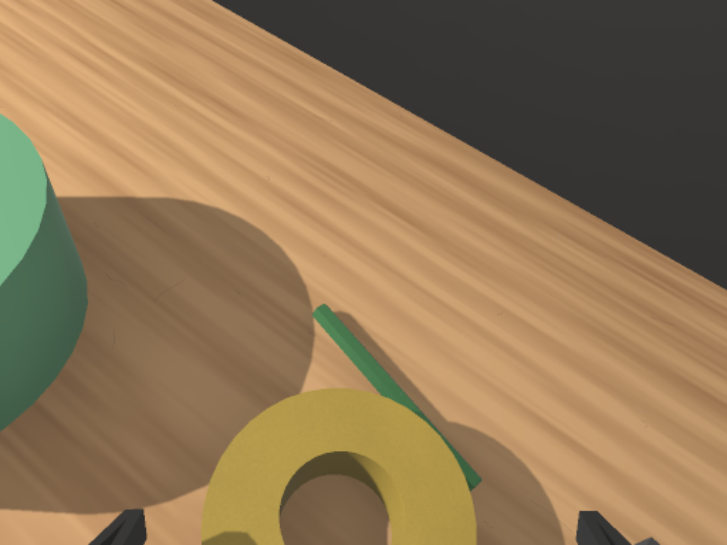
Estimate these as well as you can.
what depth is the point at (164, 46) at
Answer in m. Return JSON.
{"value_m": 0.29}
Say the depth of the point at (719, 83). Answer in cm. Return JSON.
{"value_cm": 47}
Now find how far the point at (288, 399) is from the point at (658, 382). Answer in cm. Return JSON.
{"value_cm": 13}
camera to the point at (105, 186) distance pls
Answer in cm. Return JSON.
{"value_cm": 22}
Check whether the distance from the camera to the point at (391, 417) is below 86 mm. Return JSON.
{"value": false}
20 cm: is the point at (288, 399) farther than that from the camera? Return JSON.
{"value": false}
